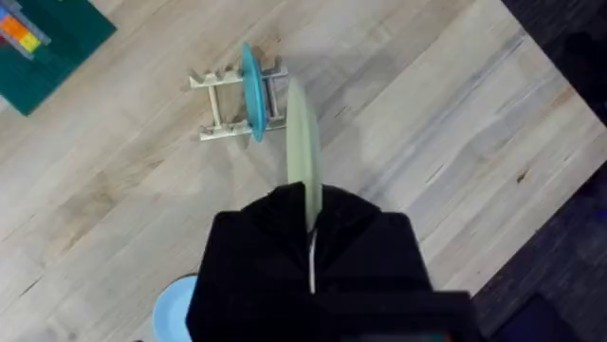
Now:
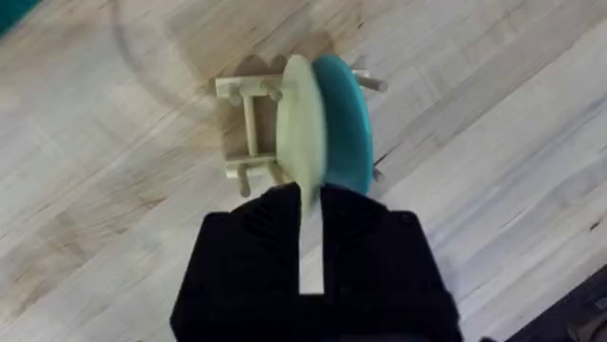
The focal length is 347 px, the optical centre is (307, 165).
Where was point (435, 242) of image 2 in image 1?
[371, 194]
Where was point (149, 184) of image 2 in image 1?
[153, 151]
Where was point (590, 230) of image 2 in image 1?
[517, 182]
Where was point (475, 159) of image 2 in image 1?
[386, 123]
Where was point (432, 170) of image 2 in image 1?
[352, 133]
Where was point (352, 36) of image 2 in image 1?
[275, 47]
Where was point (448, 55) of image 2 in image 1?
[344, 52]
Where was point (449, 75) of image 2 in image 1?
[348, 65]
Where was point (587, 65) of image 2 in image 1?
[456, 48]
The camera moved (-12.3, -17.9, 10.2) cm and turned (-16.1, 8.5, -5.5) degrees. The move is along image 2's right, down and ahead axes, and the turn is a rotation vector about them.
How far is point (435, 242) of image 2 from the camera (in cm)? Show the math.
Match in image 1: (371, 194)
Lens distortion: small
With the camera's turn undone = (371, 194) rotated by (16.1, -8.5, 5.5) degrees = (321, 99)
Parallax in y = 99 − 242 = -143 px
Pixels from centre = 99 − 165 = -66 px
Depth = (focal length × move down − pixels from centre × move ahead) / parallax = (347 × (-17.9) − (-66) × 10.2) / (-143) = (-6211.3 − (-673.2)) / (-143) = -5538.1 / (-143) = 38.7 cm
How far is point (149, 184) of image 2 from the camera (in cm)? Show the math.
Match in image 1: (153, 151)
Lens distortion: small
With the camera's turn undone = (153, 151) rotated by (16.1, -8.5, 5.5) degrees = (81, 24)
Parallax in y = 24 − 184 = -160 px
Pixels from centre = 24 − 165 = -141 px
Depth = (focal length × move down − pixels from centre × move ahead) / parallax = (347 × (-17.9) − (-141) × 10.2) / (-160) = (-6211.3 − (-1438.2)) / (-160) = -4773.1 / (-160) = 29.8 cm
